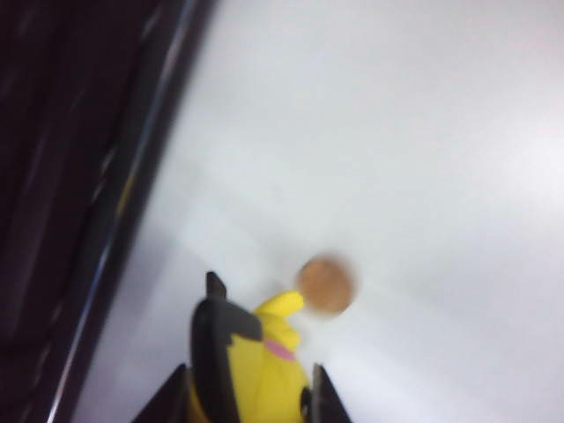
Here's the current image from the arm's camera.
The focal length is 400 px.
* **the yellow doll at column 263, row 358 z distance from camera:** 0.086m
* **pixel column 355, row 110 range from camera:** 0.131m
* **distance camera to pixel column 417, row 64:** 0.126m
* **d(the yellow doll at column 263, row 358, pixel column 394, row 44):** 0.102m
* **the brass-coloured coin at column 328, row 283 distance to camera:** 0.133m
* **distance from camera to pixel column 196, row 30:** 0.138m
